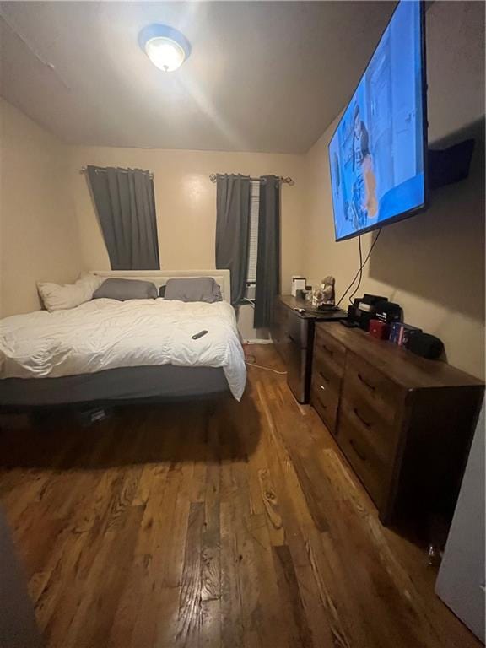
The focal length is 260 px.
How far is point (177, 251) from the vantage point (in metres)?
3.37

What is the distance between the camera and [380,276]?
1.85 meters

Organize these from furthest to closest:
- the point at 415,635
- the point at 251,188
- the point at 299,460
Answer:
the point at 251,188
the point at 299,460
the point at 415,635

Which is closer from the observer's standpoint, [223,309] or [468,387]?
[468,387]

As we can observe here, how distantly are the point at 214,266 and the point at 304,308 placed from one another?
1583 millimetres

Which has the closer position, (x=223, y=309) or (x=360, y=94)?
(x=360, y=94)

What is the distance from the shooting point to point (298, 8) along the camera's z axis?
1308 mm

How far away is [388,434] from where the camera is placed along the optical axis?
1150 mm

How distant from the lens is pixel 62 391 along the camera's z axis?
5.16ft

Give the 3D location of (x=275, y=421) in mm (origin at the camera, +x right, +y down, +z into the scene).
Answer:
(244, 731, 1978)

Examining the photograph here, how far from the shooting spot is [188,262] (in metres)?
3.42

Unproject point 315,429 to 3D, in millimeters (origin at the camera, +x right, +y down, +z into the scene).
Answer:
(519, 756, 1896)

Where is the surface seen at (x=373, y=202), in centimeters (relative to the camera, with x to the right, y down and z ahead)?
(70, -66, 142)

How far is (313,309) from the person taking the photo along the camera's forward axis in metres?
2.31

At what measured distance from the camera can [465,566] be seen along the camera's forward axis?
866 millimetres

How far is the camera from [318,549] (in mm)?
1128

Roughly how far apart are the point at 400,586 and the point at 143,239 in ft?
11.5

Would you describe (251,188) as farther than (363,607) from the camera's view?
Yes

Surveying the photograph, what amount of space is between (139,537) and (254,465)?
67 cm

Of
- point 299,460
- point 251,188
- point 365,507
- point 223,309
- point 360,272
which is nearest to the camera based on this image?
point 365,507

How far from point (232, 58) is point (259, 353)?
262 centimetres

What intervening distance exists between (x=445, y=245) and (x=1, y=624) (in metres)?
2.05

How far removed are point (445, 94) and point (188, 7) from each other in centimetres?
133
